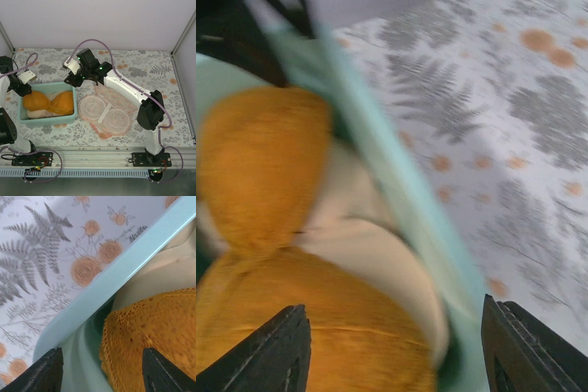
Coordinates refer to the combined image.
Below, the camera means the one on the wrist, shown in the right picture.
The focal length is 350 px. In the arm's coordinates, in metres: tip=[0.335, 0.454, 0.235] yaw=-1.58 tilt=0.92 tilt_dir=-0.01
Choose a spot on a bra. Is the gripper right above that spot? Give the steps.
Bra: pixel (269, 164)
Spot straight below the gripper: (406, 351)
Offset right in the picture ≈ -0.093 m
Offset up in the picture ≈ 0.116 m
Picture right, in the arm's axes = (cos(yaw), sin(yaw)) = (cos(-1.58), sin(-1.58)) = (-0.009, -1.000)
Picture up, in the arm's axes = (-sin(yaw), cos(yaw)) = (1.000, -0.009)
Move = offset right * picture right + offset up * picture up = -0.093 * (-0.009, -1.000) + 0.116 * (1.000, -0.009) = (0.117, 0.092) m
New position = tip + move = (0.335, 0.454) + (0.117, 0.092) = (0.452, 0.546) m
Length of the move = sqrt(0.117^2 + 0.092^2) = 0.149 m
Lined up (within 0.02 m)? 0.149 >= 0.02, so no
